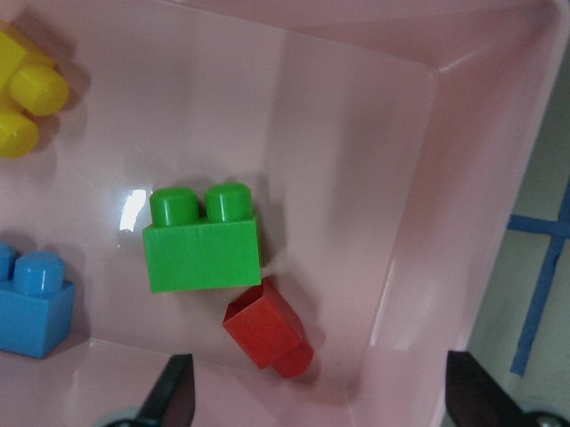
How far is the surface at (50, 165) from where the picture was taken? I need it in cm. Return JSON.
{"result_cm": 25.8}

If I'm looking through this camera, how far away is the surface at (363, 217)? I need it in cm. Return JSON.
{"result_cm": 26.4}

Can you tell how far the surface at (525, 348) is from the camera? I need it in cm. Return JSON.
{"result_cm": 28.2}

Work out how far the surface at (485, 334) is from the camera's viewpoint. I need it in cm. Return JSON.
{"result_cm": 28.0}

